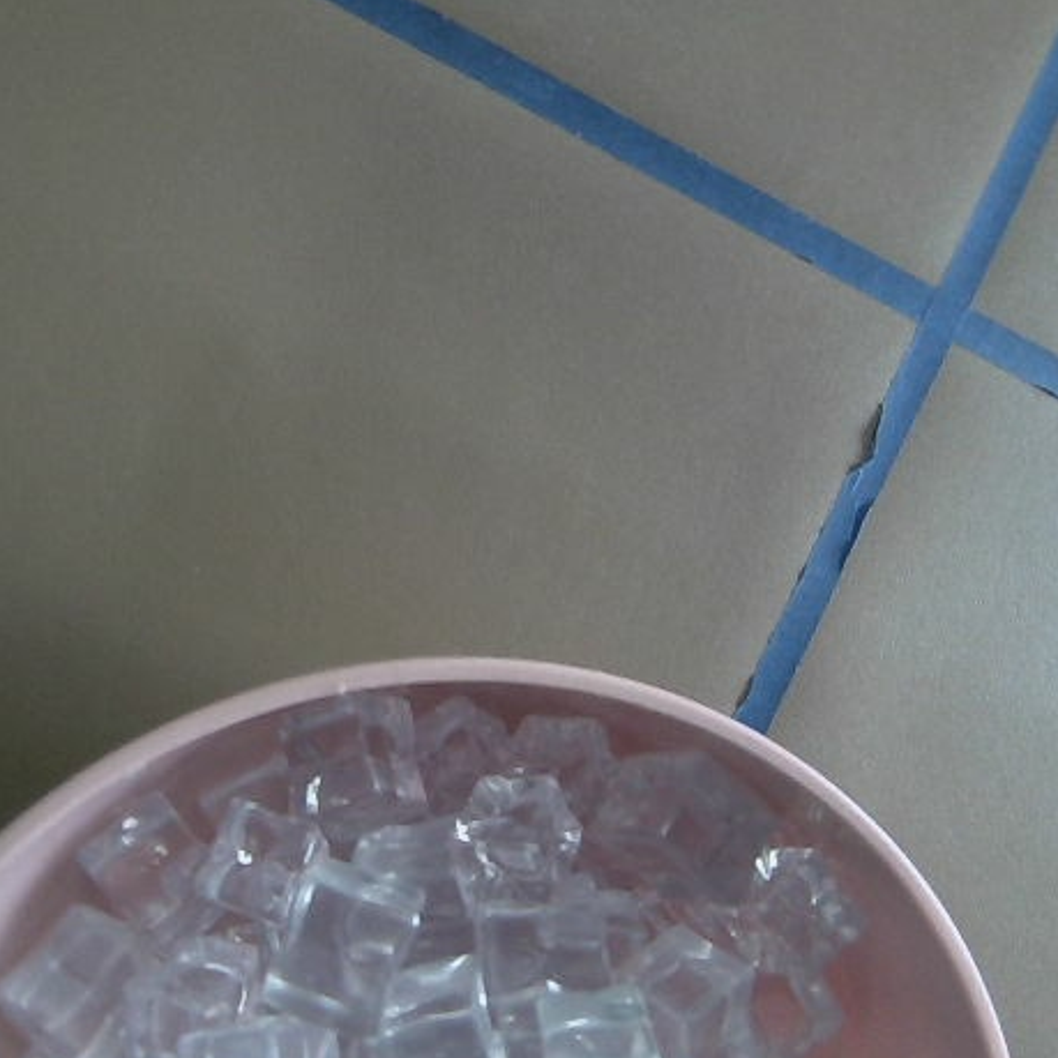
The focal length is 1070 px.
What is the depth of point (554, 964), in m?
0.206
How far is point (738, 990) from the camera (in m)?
0.207
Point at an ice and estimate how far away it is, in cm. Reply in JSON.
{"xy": [356, 920], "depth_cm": 19.2}
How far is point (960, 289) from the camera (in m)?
0.278
